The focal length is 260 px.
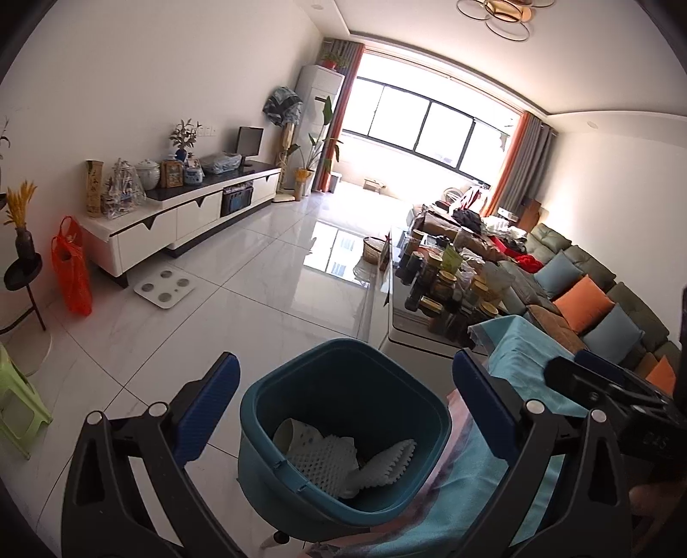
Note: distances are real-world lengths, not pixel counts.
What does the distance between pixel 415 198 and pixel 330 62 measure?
3017 millimetres

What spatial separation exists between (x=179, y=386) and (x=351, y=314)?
1.02 m

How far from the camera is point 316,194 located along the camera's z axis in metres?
3.67

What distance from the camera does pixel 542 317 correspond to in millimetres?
1378

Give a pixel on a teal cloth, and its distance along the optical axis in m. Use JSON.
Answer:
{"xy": [515, 374], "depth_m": 0.278}

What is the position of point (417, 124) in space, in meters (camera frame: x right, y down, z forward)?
(1.361, -2.881, 4.216)

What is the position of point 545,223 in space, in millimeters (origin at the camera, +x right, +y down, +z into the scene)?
(2698, -728, 2735)

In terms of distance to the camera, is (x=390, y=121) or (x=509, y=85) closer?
(x=509, y=85)

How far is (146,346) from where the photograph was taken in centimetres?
85.1

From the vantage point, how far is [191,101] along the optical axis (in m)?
1.34

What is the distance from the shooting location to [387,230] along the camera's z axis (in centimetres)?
310.8

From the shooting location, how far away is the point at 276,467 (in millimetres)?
163

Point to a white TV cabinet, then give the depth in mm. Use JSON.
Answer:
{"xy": [185, 210], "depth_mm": 1386}

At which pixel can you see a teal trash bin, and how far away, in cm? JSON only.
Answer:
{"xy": [344, 378], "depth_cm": 33.6}

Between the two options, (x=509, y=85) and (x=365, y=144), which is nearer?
(x=509, y=85)

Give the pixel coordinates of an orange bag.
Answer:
(73, 266)

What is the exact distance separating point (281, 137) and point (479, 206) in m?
2.97

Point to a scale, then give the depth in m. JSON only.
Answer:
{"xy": [165, 289], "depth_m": 1.179}

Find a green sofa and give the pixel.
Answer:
(595, 275)

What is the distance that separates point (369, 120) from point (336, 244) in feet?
11.00

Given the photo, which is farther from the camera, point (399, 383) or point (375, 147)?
point (375, 147)

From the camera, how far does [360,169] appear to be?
4767 mm

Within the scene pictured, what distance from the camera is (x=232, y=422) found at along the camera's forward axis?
2.401 feet
